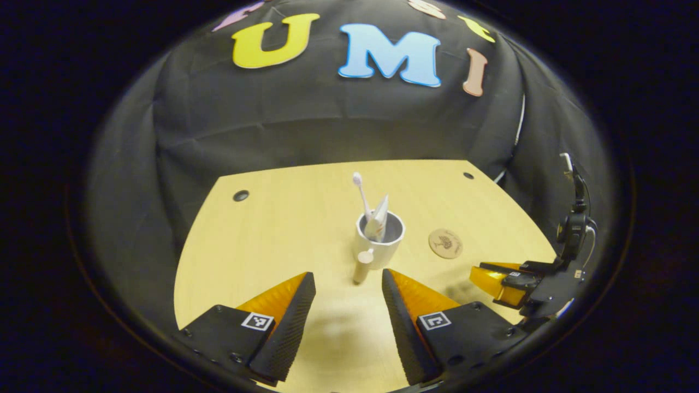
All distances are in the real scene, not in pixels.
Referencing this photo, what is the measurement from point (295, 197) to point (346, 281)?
0.988 ft

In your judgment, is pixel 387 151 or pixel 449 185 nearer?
pixel 449 185

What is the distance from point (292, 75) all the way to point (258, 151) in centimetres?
35.3

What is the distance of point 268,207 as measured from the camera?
0.438 meters

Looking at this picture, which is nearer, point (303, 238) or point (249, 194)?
point (303, 238)

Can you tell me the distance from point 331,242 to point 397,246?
0.152 metres

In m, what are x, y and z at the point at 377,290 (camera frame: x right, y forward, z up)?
(0.051, 0.278, -0.194)

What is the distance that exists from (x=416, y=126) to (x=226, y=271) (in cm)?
79.5

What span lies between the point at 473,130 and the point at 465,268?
714mm

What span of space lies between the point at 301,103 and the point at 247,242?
50.7cm

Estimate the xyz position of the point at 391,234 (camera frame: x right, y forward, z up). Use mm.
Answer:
(75, 299, -75)

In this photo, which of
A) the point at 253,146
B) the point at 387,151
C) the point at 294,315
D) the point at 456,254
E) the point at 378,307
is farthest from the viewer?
the point at 387,151

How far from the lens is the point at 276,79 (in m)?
0.406

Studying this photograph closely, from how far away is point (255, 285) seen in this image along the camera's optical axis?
0.840 feet

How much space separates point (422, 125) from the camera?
0.598 metres

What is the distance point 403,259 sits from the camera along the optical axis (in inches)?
13.26

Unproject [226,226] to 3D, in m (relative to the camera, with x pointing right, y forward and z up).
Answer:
(-0.323, 0.367, -0.084)

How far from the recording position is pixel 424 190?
1.791 feet

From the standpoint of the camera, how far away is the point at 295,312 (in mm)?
80

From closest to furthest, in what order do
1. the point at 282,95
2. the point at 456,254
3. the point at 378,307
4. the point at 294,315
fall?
the point at 294,315 < the point at 378,307 < the point at 456,254 < the point at 282,95

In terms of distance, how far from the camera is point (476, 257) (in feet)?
1.066

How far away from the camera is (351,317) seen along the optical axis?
0.229 metres

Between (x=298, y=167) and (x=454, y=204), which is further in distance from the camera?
(x=298, y=167)
